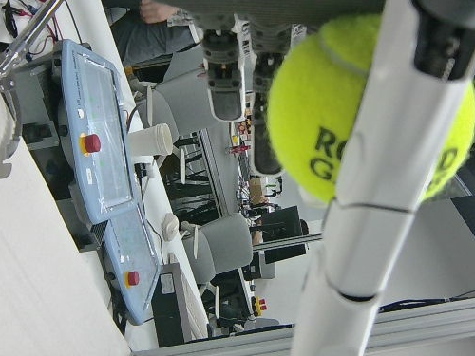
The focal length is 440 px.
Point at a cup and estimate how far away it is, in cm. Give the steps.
Pixel: (151, 140)
Endpoints: (148, 128), (152, 155)
Size in pixels = √((152 - 148)² + (155 - 128)²) = 27 px
True size ≈ 6.8 cm
Depth = focal length · true size / size in pixels = 440 · 6.8 / 27 = 110.8 cm
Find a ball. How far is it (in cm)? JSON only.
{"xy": [315, 92], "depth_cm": 9.7}
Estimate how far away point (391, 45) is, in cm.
7.6
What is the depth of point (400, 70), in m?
0.076
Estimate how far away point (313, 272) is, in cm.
10.0
